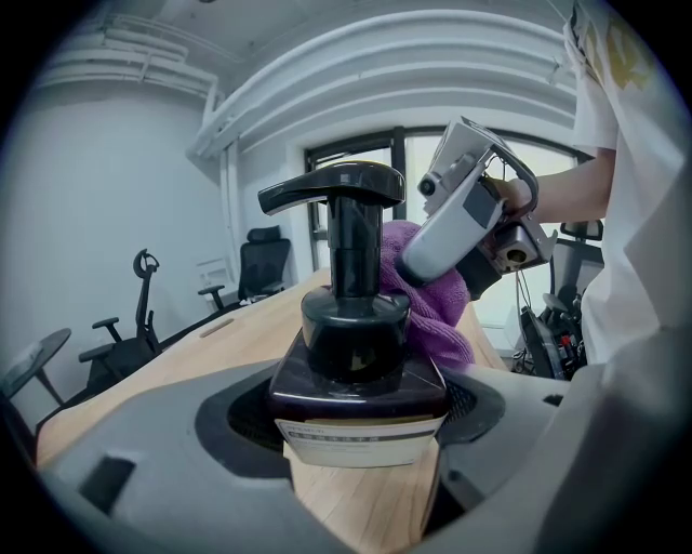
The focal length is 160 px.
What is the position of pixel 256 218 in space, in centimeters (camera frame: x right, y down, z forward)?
(-101.7, -63.2, 154.3)

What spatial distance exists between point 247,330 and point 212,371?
0.152 m

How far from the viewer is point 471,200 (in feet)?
0.248

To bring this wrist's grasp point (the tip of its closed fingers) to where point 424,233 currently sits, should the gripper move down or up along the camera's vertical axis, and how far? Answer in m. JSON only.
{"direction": "up", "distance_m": 0.075}

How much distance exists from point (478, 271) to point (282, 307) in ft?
1.726

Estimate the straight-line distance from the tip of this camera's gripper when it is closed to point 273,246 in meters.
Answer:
1.514

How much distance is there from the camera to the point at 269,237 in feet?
4.645

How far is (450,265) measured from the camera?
75mm

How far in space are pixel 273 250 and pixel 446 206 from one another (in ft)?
5.017

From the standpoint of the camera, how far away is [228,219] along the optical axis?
1428 mm

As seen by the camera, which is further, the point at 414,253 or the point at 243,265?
the point at 243,265

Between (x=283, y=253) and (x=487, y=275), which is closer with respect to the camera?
(x=487, y=275)

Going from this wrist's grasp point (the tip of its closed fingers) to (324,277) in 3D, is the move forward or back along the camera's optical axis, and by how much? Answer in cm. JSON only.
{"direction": "forward", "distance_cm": 68.7}

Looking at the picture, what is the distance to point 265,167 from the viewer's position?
1.322m

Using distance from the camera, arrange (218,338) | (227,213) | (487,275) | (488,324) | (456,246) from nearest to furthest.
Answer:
1. (456,246)
2. (487,275)
3. (218,338)
4. (488,324)
5. (227,213)

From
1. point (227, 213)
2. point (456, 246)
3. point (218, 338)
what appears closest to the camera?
point (456, 246)

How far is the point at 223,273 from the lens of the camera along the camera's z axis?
1.673m

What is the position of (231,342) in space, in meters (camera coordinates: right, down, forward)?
(-0.299, 0.162, 0.337)

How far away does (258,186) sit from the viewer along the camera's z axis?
1.417m

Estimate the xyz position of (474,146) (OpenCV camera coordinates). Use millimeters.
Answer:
(95, -102, 89)

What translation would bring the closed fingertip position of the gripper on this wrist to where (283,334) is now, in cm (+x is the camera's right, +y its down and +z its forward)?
(-17.7, 8.8, 26.3)

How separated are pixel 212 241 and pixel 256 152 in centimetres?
110.7

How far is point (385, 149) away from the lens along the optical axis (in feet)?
3.765

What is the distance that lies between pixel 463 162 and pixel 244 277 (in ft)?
5.279

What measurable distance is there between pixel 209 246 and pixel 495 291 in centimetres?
292.6

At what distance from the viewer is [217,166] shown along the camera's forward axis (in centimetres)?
140.0

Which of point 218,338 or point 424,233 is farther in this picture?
point 218,338
